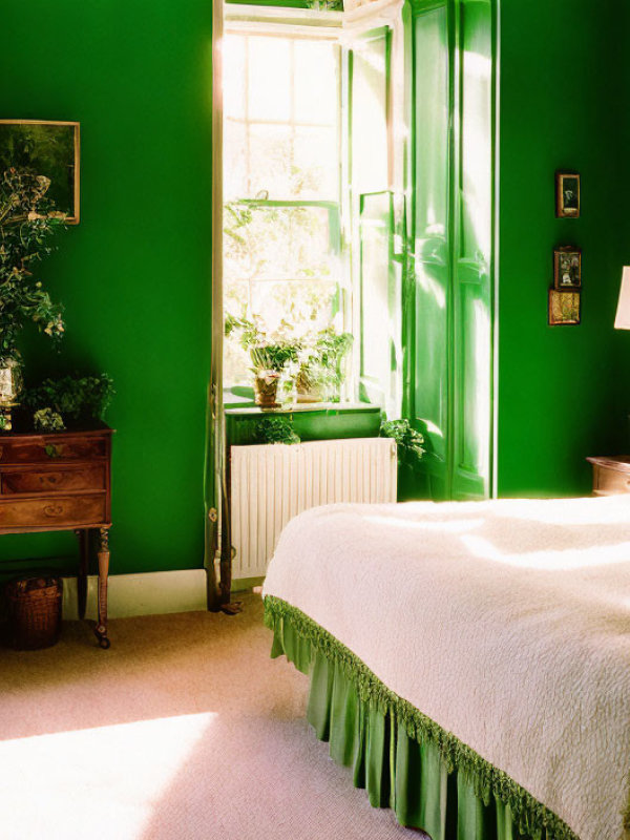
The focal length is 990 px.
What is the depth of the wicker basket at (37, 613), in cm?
409.8
